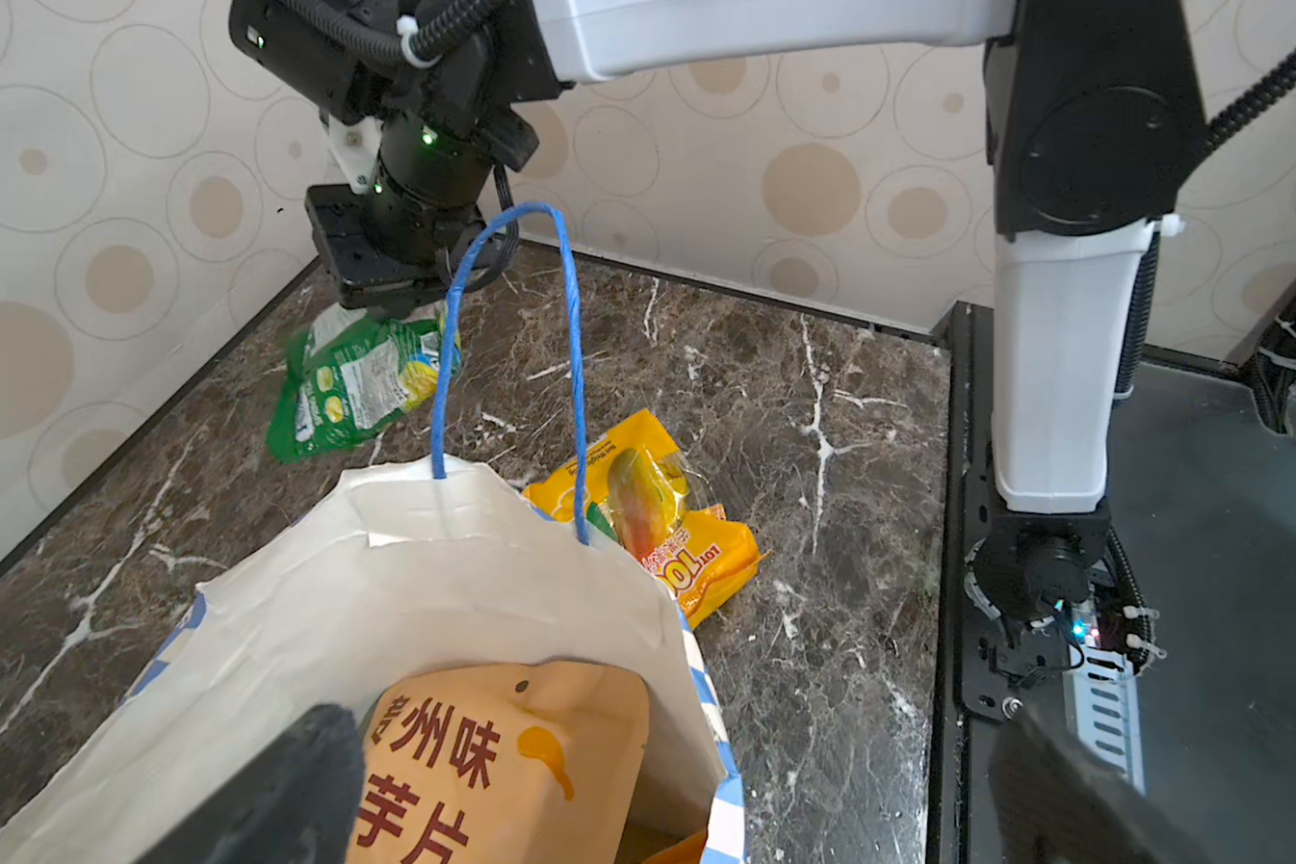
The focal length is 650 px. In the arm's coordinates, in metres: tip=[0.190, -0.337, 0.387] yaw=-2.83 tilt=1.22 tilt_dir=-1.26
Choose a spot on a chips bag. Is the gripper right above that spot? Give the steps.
Chips bag: at (649, 505)
Spot straight below the gripper: below the picture
Offset right in the picture ≈ -0.014 m
Offset up in the picture ≈ 0.240 m
Picture right, in the arm's axes = (cos(yaw), sin(yaw)) = (cos(-2.83), sin(-2.83)) = (-0.952, -0.307)
Picture up, in the arm's axes = (-sin(yaw), cos(yaw)) = (0.307, -0.952)
Move = offset right · picture right + offset up · picture up = -0.014 · (-0.952, -0.307) + 0.240 · (0.307, -0.952) = (0.087, -0.224) m
New position = tip + move = (0.190, -0.337) + (0.087, -0.224) = (0.277, -0.561) m
Length of the move = √(0.087² + (-0.224)²) = 0.240 m
Lined up (within 0.02 m)? 0.240 ≥ 0.02, so no
